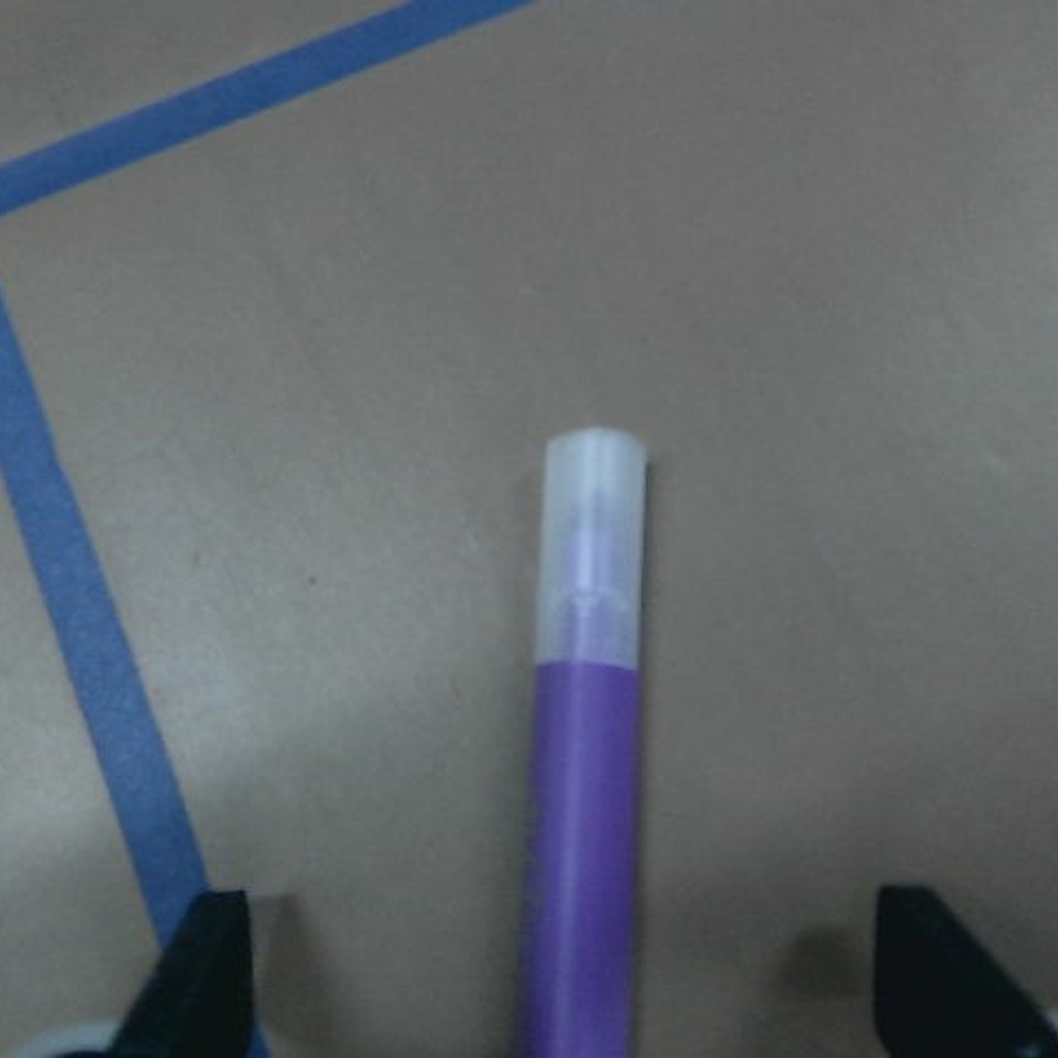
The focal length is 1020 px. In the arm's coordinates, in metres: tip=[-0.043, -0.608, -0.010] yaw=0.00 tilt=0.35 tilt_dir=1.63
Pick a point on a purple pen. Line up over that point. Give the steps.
Purple pen: pixel (578, 946)
Spot straight below the gripper: (567, 899)
Gap right in the picture ≈ 0.001 m
Gap up in the picture ≈ -0.005 m
Picture right, in the arm's axes = (cos(yaw), sin(yaw)) = (cos(0.00), sin(0.00)) = (1.000, 0.000)
Picture up, in the arm's axes = (-sin(yaw), cos(yaw)) = (0.000, 1.000)
Move = gap right × picture right + gap up × picture up = 0.001 × (1.000, 0.000) + (-0.005) × (0.000, 1.000) = (0.001, -0.005) m
Goal = tip + move = (-0.043, -0.608) + (0.001, -0.005) = (-0.042, -0.613) m
Distance to move = √(0.001² + (-0.005)²) = 0.005 m
Lined up before the move (within 0.02 m)? 0.005 < 0.02, so yes
